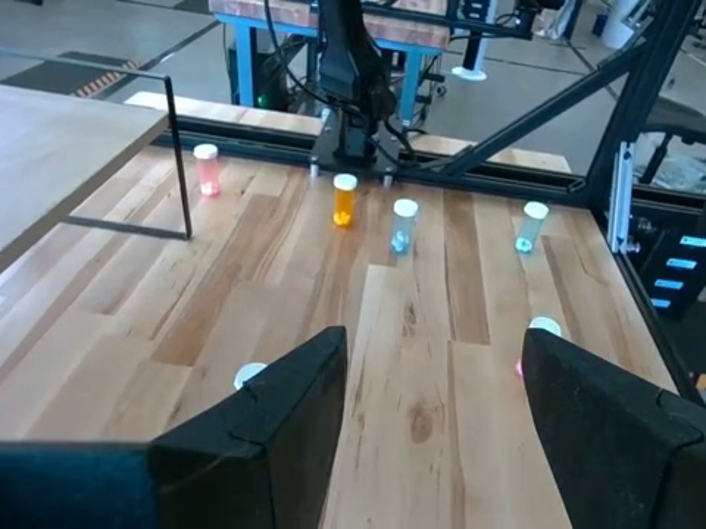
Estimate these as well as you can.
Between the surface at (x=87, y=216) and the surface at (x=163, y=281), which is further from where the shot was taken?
surface at (x=87, y=216)
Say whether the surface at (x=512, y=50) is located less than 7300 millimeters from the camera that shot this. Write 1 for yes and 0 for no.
1
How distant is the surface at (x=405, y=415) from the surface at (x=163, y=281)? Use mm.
284
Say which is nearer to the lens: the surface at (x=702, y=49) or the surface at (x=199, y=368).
surface at (x=199, y=368)
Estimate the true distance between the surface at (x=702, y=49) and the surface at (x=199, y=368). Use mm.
5792
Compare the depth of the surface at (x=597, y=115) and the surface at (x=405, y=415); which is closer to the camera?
surface at (x=405, y=415)
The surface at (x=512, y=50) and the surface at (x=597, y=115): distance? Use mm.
1539
